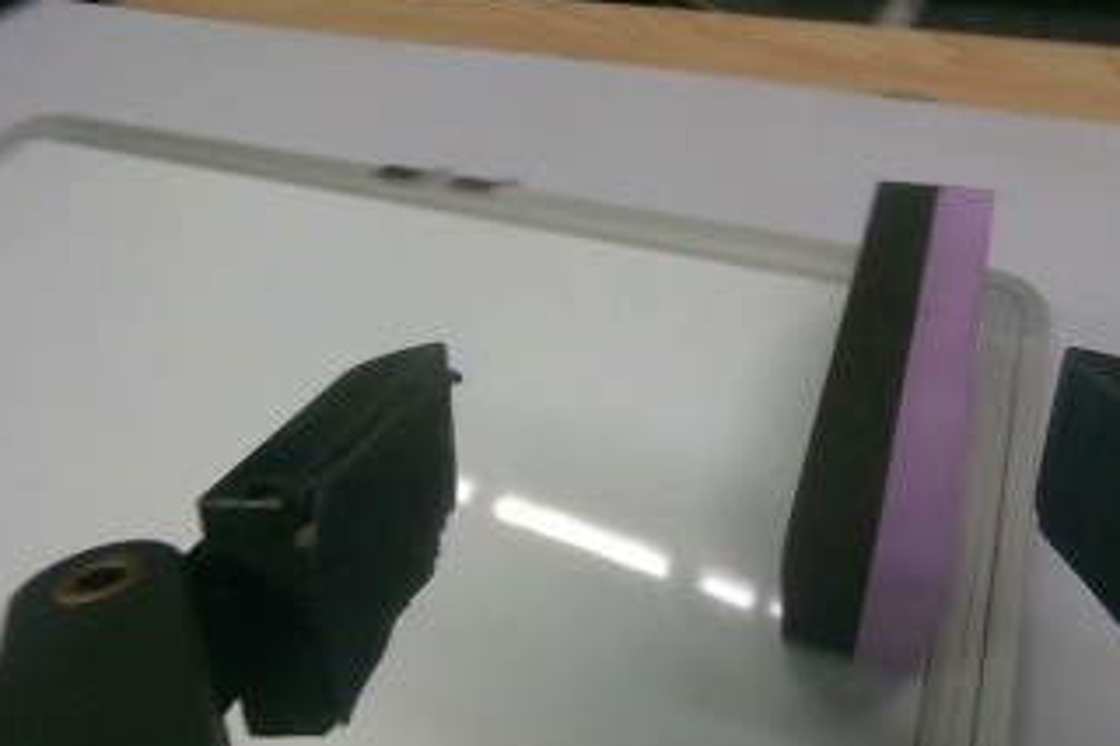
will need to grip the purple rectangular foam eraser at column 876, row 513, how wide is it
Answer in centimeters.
I'd put it at 2.7 cm.
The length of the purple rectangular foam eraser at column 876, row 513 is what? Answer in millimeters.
close to 109 mm
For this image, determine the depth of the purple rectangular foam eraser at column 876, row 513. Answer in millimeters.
The depth is 133 mm.
